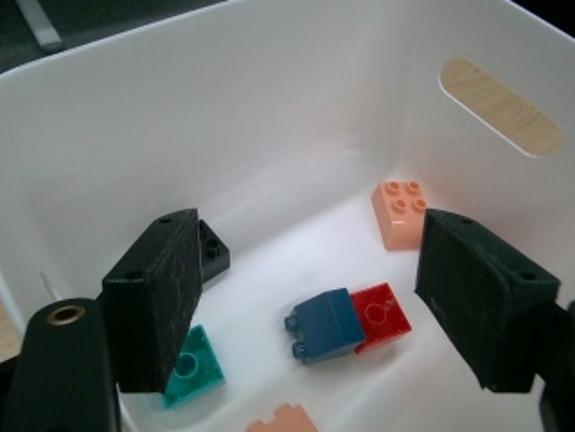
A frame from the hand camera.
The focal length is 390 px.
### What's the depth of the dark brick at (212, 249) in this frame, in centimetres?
23.9 centimetres

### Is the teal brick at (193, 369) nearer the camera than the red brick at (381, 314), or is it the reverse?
the teal brick

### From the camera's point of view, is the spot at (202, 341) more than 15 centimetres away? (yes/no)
yes

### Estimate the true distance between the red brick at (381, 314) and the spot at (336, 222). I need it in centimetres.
8.3 centimetres

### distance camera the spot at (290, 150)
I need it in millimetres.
286 millimetres

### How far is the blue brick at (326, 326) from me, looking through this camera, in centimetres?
21.7 centimetres

